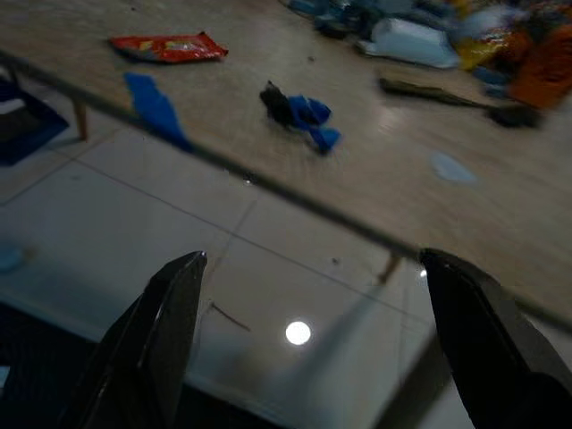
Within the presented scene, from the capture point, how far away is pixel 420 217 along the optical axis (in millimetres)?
271

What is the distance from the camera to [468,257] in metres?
0.253

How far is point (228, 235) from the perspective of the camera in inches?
43.63

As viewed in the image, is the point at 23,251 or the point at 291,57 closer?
the point at 291,57

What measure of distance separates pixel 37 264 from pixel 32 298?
3.56 inches

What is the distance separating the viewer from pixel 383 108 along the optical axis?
38.7 cm

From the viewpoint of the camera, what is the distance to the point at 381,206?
0.877 ft

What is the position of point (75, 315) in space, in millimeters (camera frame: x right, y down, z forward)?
(-490, 242, 841)

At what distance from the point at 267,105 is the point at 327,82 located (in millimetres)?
109

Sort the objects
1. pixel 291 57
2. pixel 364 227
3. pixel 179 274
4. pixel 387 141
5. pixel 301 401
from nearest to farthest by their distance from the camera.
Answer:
pixel 179 274
pixel 364 227
pixel 387 141
pixel 291 57
pixel 301 401

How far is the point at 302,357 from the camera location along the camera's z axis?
2.987 ft

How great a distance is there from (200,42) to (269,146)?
0.533 ft

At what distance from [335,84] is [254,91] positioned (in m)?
0.109

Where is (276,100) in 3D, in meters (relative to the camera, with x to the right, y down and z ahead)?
(-0.009, -0.093, 0.309)

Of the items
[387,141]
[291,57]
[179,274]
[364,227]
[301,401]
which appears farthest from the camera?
[301,401]

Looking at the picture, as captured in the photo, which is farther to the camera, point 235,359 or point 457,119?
point 235,359

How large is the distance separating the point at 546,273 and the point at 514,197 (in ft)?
0.314

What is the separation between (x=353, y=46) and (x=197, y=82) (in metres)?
0.283

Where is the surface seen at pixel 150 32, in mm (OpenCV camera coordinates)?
(-135, -176, 359)

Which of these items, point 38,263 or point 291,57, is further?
point 38,263

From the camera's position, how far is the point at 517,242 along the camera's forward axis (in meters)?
0.284

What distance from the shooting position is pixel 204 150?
0.255 meters

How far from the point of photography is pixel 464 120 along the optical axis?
423 millimetres
